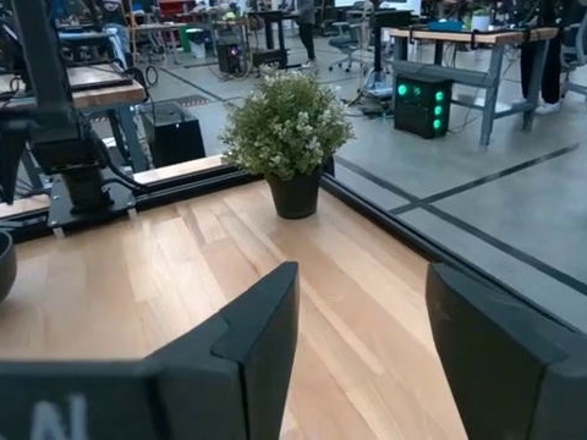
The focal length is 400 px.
gap between jaw tips and the plant? Use centimeters. No need to be exact.

About 44 cm

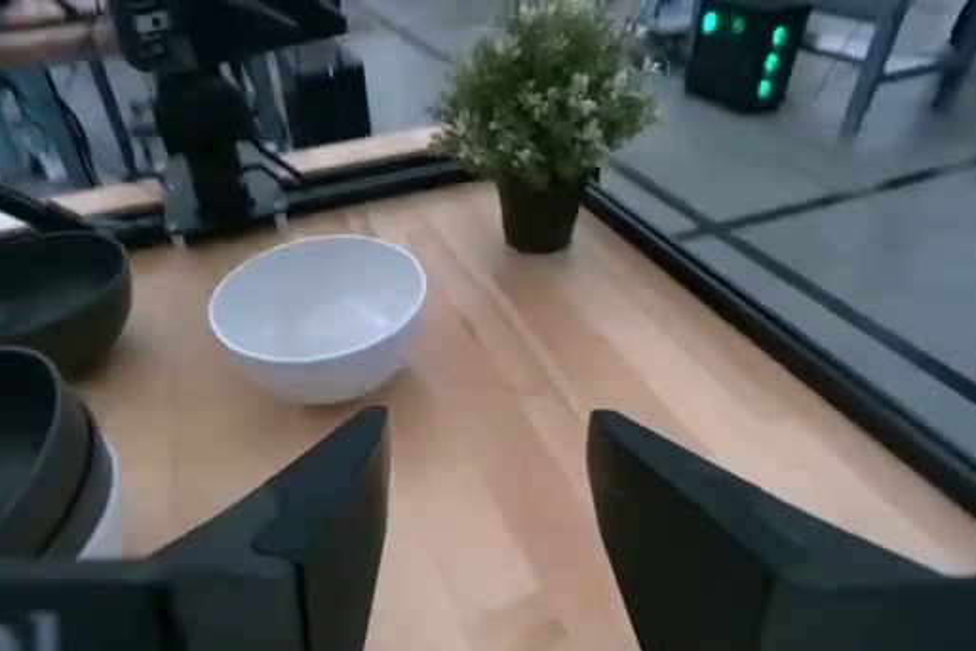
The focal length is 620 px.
gap between jaw tips and the small green potted plant? Use centimeters. No need to be exact.

About 42 cm

